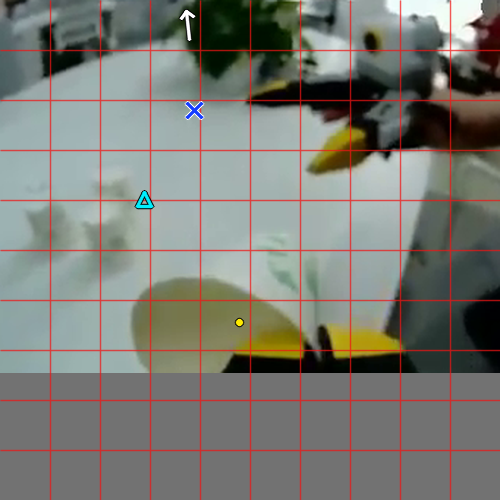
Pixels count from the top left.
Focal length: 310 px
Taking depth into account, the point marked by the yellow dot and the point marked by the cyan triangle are 0.436 meters apart.
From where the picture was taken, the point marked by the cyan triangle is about 0.491 meters away.
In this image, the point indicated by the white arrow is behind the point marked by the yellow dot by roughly 0.615 meters.
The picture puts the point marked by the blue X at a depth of 0.747 meters.
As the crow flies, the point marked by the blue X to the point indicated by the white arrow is 0.267 meters.
